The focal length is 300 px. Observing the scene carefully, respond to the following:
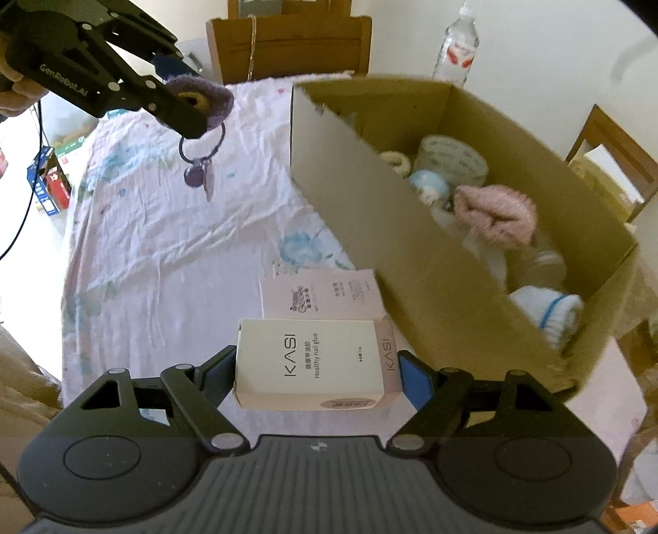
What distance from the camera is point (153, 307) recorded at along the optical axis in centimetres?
21.2

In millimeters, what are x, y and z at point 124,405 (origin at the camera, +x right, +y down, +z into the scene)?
(-49, 31, 61)

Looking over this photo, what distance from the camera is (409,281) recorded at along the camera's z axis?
17.7 cm

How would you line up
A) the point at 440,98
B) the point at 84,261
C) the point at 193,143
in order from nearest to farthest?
the point at 84,261 < the point at 440,98 < the point at 193,143

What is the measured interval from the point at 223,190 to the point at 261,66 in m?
0.45

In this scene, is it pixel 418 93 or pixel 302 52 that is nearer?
pixel 418 93

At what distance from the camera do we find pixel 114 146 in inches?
13.32

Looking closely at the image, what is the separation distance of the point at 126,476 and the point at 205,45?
1915 millimetres

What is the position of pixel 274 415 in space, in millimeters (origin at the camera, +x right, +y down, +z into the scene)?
(-28, 84, 179)

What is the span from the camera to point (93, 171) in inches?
12.03

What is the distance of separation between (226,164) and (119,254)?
0.510 feet

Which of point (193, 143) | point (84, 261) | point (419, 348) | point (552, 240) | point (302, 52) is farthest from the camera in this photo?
point (302, 52)

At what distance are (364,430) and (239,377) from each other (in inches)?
4.08

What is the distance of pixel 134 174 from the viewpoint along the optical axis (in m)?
0.30

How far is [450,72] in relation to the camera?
40.3cm

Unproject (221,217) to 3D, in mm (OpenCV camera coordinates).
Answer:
(-91, -60, 270)

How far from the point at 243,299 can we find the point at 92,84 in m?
0.18

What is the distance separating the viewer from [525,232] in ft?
0.60

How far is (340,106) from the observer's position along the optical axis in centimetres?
26.1

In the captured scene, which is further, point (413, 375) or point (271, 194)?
point (271, 194)

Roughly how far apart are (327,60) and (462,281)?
2.278 ft

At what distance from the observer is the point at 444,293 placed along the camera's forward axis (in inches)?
5.96

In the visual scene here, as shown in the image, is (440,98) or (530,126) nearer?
(440,98)
